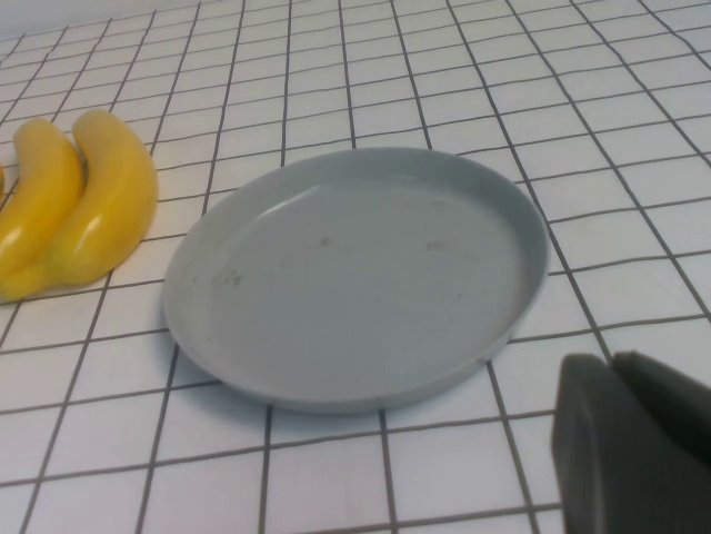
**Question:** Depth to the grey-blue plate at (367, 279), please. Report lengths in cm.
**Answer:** roughly 35.1 centimeters

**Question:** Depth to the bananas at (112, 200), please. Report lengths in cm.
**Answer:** roughly 39.3 centimeters

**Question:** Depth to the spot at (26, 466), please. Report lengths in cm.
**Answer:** roughly 30.1 centimeters

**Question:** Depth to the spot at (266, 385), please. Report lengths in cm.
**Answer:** roughly 30.8 centimeters

